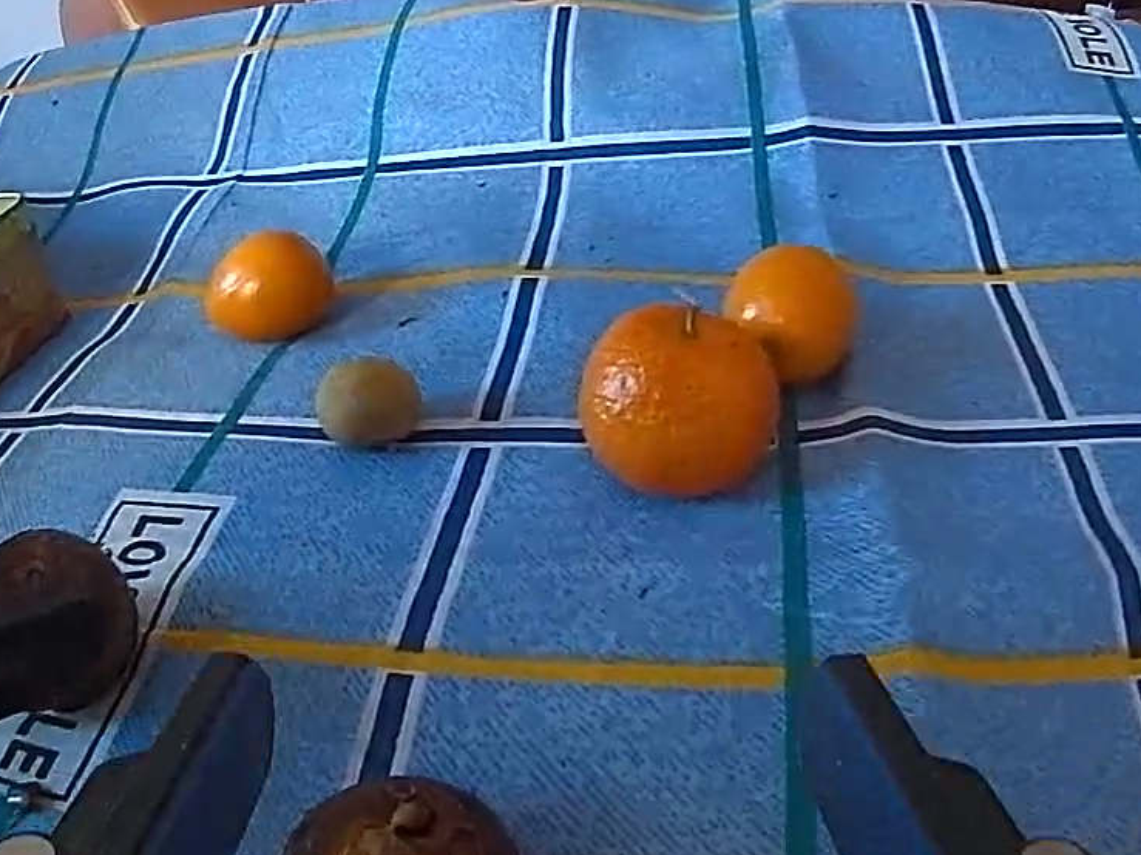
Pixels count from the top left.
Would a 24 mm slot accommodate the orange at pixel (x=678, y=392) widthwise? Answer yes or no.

no

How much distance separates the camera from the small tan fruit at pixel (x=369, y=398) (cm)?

approx. 24.1 cm

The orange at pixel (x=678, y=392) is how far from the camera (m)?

approx. 0.205 m

